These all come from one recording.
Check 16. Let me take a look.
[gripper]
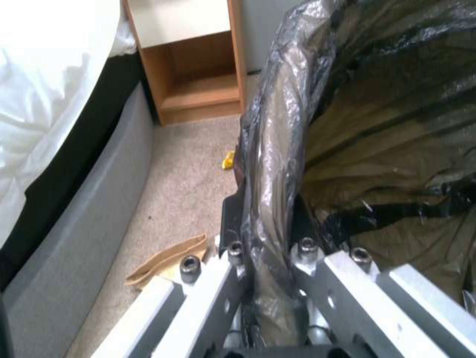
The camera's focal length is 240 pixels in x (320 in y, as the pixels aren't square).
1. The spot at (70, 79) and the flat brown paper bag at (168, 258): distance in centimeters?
40.7
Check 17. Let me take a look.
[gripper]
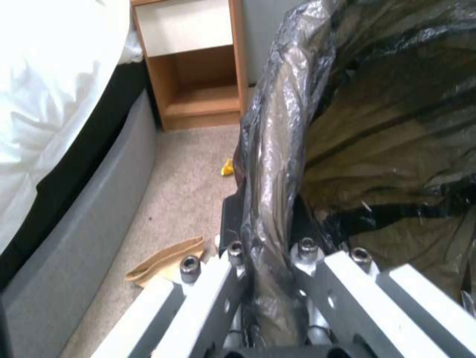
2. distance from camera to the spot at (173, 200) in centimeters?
91.0
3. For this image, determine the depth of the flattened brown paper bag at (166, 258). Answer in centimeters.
73.3
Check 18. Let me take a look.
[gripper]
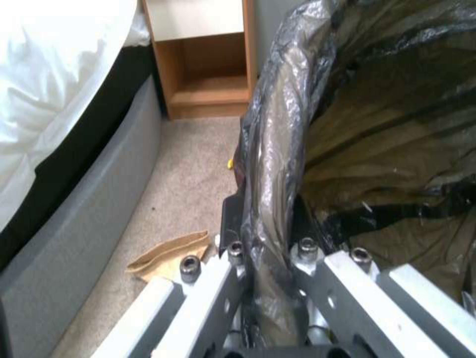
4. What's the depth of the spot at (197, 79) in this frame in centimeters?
131.7
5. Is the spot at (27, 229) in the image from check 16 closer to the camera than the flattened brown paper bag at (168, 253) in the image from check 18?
yes
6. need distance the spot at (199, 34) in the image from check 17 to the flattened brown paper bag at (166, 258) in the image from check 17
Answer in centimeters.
66.8
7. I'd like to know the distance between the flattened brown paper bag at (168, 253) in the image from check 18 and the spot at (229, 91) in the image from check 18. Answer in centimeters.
69.7
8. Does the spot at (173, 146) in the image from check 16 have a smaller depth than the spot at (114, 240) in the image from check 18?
no
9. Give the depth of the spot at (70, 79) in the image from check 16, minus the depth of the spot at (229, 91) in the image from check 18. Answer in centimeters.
-62.8
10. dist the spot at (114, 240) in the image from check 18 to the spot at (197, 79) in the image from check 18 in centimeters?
81.0
